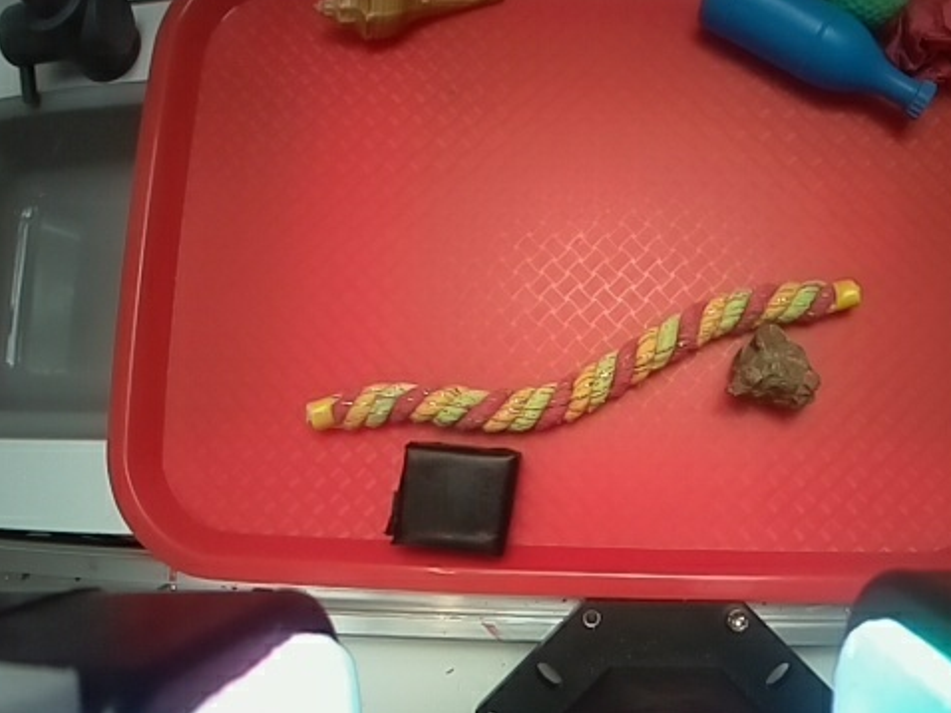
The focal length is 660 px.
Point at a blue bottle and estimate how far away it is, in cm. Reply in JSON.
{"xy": [812, 34], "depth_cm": 27.8}
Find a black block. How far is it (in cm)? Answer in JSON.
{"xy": [456, 496], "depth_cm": 27.2}
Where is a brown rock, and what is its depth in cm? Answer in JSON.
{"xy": [776, 369], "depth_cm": 27.3}
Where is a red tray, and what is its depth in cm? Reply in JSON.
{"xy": [581, 552], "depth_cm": 28.5}
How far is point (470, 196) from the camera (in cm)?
30.7
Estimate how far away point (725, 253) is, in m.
0.30
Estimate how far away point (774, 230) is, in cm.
29.7
